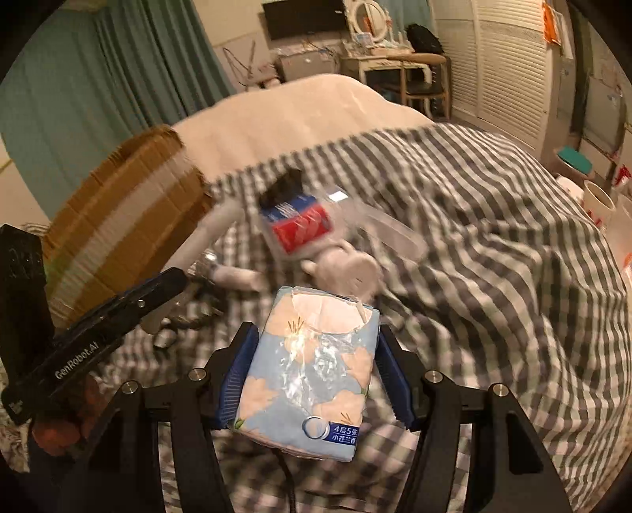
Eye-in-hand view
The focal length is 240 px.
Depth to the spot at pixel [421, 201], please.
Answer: Approx. 0.211 m
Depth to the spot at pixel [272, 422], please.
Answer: Approx. 0.075 m
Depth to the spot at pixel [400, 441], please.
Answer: Approx. 0.114 m
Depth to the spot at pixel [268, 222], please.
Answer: Approx. 0.212 m
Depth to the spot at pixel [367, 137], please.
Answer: Approx. 0.307 m
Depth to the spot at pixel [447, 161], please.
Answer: Approx. 0.253 m
